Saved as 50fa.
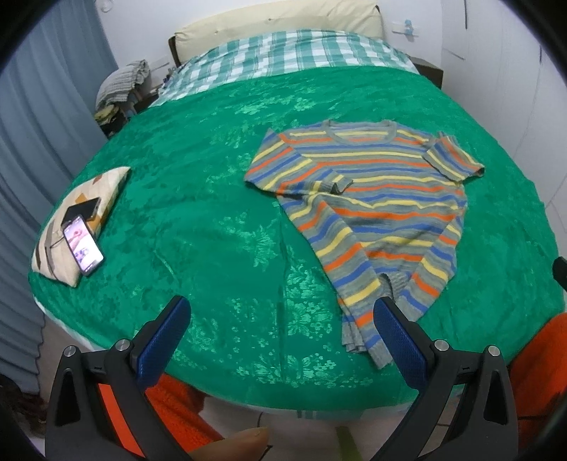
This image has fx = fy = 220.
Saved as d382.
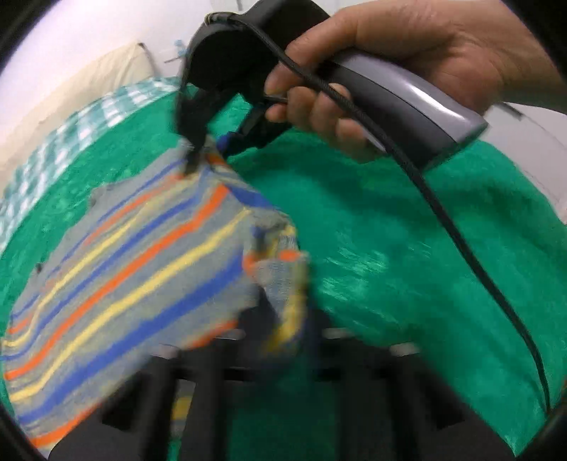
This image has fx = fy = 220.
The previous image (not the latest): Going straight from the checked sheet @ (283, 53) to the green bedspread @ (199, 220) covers 1.29 m.
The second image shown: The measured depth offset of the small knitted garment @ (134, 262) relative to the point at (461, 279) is 0.04 m.
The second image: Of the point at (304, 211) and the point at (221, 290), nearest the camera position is the point at (221, 290).
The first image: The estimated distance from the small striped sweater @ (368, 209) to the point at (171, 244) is 0.34 m.
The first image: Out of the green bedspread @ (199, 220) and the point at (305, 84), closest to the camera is the green bedspread @ (199, 220).
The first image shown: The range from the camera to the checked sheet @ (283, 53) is 1.02 m.
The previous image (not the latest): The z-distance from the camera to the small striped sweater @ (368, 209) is 0.32 m.
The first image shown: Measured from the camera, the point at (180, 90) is 1.16 m away.
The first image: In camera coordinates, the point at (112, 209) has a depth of 0.48 m.
